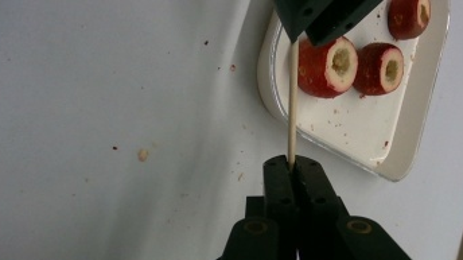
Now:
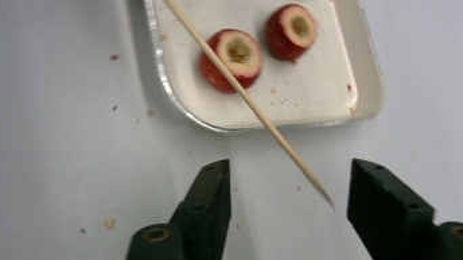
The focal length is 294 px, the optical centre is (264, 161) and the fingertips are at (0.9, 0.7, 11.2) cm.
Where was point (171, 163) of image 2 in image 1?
[225, 127]
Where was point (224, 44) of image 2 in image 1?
[336, 48]
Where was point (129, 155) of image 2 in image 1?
[194, 97]
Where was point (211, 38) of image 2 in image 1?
[335, 37]
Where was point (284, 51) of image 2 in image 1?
[367, 84]
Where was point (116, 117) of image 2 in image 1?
[203, 52]
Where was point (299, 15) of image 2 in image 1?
[396, 61]
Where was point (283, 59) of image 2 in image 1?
[358, 89]
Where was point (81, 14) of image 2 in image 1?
out of view
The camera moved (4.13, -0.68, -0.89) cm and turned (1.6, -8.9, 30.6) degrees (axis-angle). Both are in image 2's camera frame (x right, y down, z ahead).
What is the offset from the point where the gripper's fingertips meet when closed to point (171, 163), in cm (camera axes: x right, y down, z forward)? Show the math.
Same point in image 1: (225, 127)
Lens distortion: small
With the camera's turn undone = (225, 127) rotated by (-1.6, 8.9, -30.6) degrees = (259, 148)
Disparity in x = 259 - 171 = 88 px
Pixels from centre = 259 - 264 = -5 px
Depth = (focal length × move right - pixels from centre × move ahead) / disparity = (294 × 4.13 - (-5) × (-0.89)) / 88 = (1214.22 - 4.45) / 88 = 1209.77 / 88 = 13.7 cm
Right of the camera = (x - centre x) × depth / focal length = (171 - 264) × 13.7 / 294 = -4.3 cm
Down from the camera = (y - centre y) × depth / focal length = (163 - 161) × 13.7 / 294 = 0.1 cm
Offset = (right, down, depth) - fingertips = (-4.3, 0.1, 13.7) - (0.9, 0.7, 11.2) = (-5.2, -0.6, 2.5) cm
If I closed now, would that point be between the fingertips? no
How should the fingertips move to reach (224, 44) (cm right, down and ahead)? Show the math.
Same point in image 1: (336, 48)
Lens distortion: small
With the camera's turn undone = (336, 48) rotated by (-1.6, 8.9, -30.6) degrees = (315, 20)
Disparity in x = 315 - 224 = 91 px
Pixels from centre = 315 - 264 = 51 px
Depth = (focal length × move right - pixels from centre × move ahead) / disparity = (294 × 4.13 - 51 × (-0.89)) / 91 = (1214.22 - (-45.39)) / 91 = 1259.61 / 91 = 13.8 cm
Right of the camera = (x - centre x) × depth / focal length = (224 - 264) × 13.8 / 294 = -1.9 cm
Down from the camera = (y - centre y) × depth / focal length = (44 - 161) × 13.8 / 294 = -5.5 cm
Offset = (right, down, depth) - fingertips = (-1.9, -5.5, 13.8) - (0.9, 0.7, 11.2) = (-2.8, -6.2, 2.6) cm
If I closed now, would that point be between the fingertips? no
